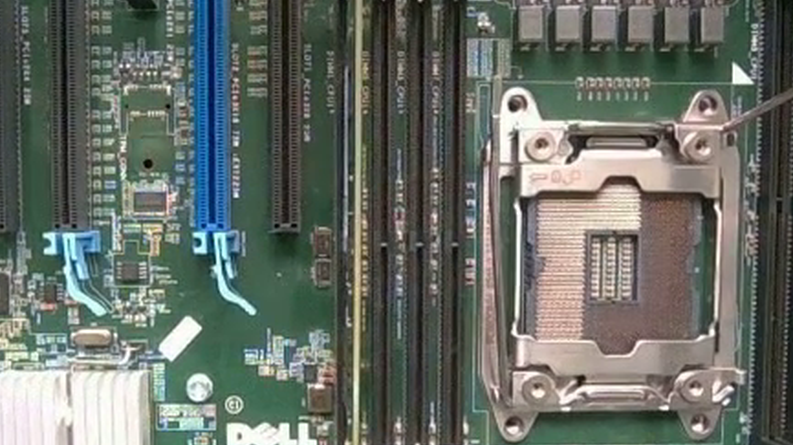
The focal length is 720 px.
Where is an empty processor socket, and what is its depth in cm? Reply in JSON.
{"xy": [623, 259], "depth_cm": 21.4}
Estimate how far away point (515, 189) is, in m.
0.212
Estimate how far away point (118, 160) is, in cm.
21.4
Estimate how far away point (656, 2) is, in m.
0.213
